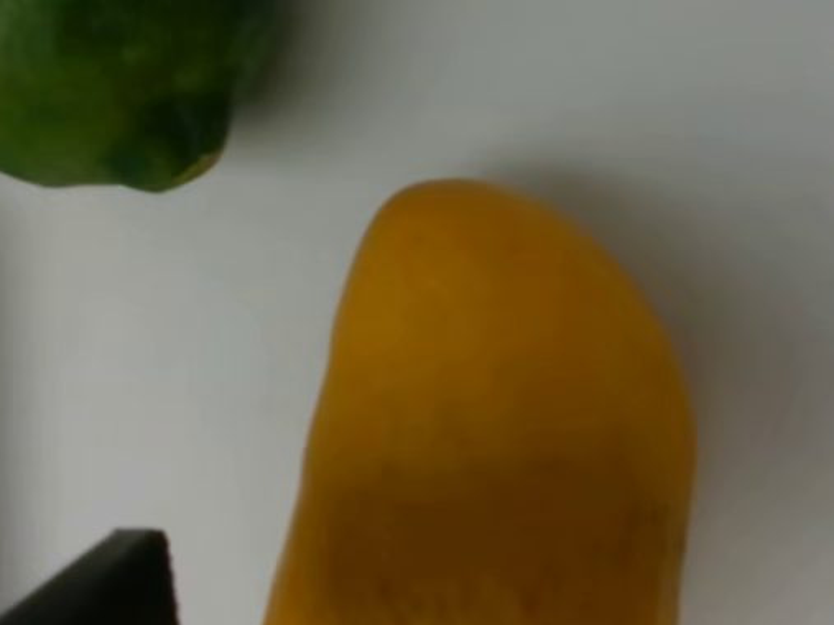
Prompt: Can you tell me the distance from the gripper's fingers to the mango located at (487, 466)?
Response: Around 0.7in to the mango located at (487, 466).

